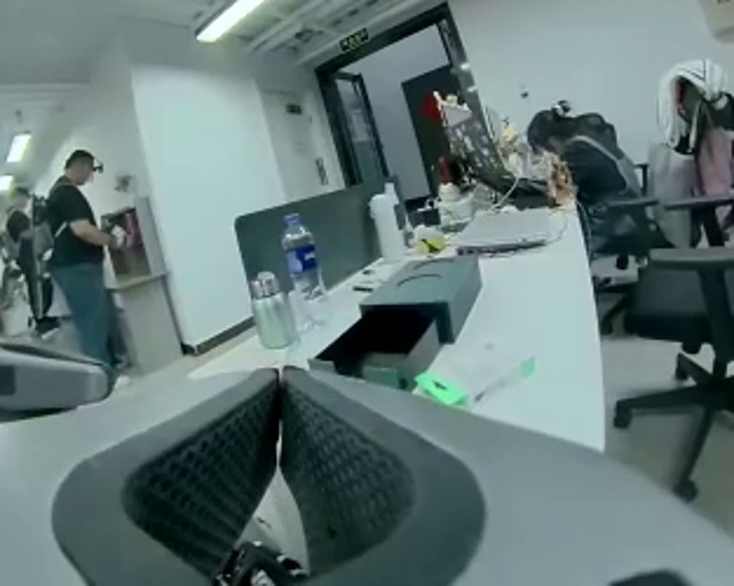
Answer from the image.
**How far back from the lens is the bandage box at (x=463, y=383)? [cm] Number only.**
45

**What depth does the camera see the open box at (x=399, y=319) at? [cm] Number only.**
58

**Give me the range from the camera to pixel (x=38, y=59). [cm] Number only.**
174

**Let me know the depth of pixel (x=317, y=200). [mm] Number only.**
859

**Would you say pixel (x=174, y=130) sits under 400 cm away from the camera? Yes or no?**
yes

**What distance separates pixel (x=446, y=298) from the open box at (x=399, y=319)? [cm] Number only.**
8

